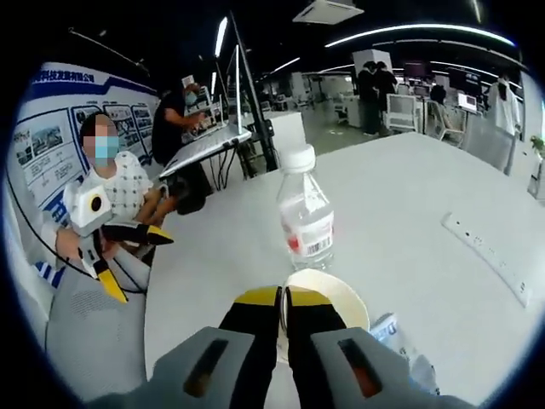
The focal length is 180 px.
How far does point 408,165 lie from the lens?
42.9 cm

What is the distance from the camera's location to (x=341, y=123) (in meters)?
3.930

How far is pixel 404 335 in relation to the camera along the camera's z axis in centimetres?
11.9

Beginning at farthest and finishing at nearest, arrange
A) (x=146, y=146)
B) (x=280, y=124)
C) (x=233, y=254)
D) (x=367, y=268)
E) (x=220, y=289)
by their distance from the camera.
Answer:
(x=146, y=146) → (x=280, y=124) → (x=233, y=254) → (x=220, y=289) → (x=367, y=268)

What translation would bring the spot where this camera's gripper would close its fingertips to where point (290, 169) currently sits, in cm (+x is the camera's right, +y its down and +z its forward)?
(-0.2, -8.7, 2.5)

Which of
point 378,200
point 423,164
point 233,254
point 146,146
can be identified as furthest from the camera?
point 146,146

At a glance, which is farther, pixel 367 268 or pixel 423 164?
pixel 423 164

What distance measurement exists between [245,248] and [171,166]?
0.308 m

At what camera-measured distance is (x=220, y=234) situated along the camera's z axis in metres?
0.357

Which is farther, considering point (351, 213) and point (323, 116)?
point (323, 116)

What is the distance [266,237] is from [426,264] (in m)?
0.277

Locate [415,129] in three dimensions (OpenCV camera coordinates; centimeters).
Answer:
(190.9, -110.1, 181.9)

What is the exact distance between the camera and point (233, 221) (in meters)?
0.382

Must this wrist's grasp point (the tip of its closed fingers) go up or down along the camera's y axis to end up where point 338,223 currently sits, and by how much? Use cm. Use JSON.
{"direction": "up", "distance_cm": 2.5}

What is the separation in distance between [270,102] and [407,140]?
482.7 centimetres

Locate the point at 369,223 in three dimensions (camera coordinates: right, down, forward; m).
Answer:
(0.160, 0.030, 0.293)

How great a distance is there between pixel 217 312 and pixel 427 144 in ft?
2.942

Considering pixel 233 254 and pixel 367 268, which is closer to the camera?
pixel 367 268

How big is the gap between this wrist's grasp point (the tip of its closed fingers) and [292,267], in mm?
136

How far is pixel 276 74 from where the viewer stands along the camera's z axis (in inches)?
160.67

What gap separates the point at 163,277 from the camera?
0.920ft

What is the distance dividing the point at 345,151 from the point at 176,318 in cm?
66.6

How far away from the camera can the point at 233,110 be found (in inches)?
17.03

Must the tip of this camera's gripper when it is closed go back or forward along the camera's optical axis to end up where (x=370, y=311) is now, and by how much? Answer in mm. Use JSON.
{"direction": "forward", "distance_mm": 44}

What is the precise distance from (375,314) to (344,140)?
123.47 inches

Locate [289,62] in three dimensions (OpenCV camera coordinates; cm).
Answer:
(28.5, -411.3, 388.2)

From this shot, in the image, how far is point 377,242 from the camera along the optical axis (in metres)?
0.255
